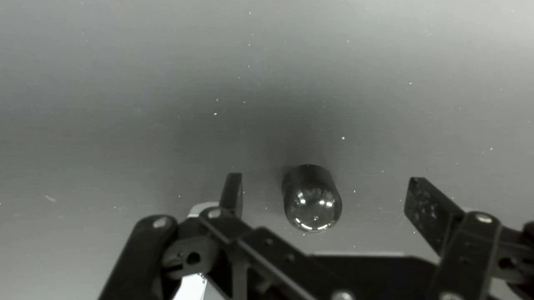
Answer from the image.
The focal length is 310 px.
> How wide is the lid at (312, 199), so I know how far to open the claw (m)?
0.049 m
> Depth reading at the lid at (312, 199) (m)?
0.261 m
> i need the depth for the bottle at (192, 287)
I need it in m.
0.277 m
